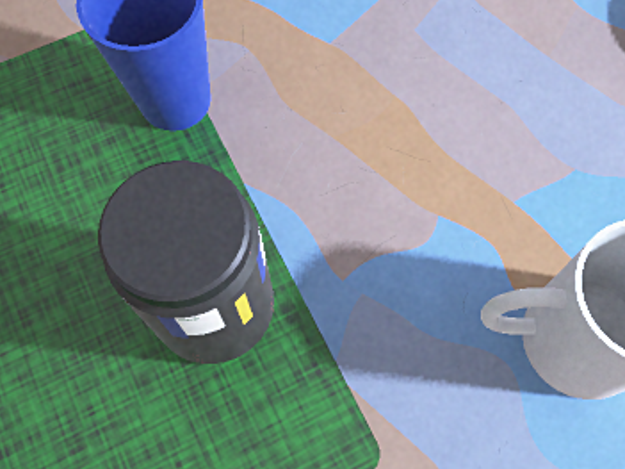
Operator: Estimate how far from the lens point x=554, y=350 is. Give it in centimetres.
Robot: 40.2 centimetres.
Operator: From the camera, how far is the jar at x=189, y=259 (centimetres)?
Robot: 32.9 centimetres.
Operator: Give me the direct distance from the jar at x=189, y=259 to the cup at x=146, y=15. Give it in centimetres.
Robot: 21.5 centimetres.
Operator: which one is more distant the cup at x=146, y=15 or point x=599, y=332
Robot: The cup at x=146, y=15.
